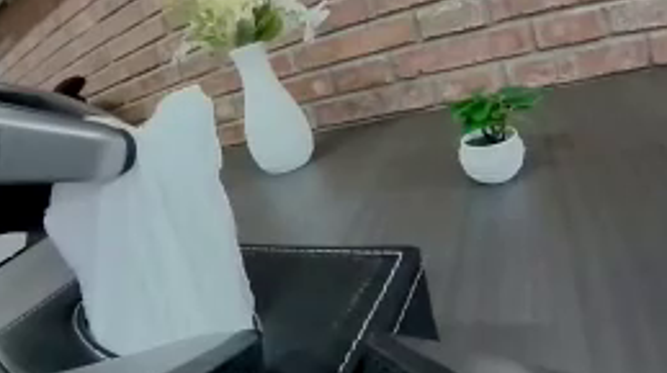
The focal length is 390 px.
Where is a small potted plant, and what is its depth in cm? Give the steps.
Location: (490, 150)
Edges: (495, 93), (495, 181)
Size in the image = 181 − 93 = 88 px
Physical size ≈ 8.3 cm
Distance from the camera = focal length × physical size ÷ size in the image = 390 × 8.3 ÷ 88 = 36.8 cm
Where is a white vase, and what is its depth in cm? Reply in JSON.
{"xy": [279, 127], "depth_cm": 59.6}
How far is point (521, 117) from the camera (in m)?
0.511
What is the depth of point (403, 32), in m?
0.661
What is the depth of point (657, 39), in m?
0.489
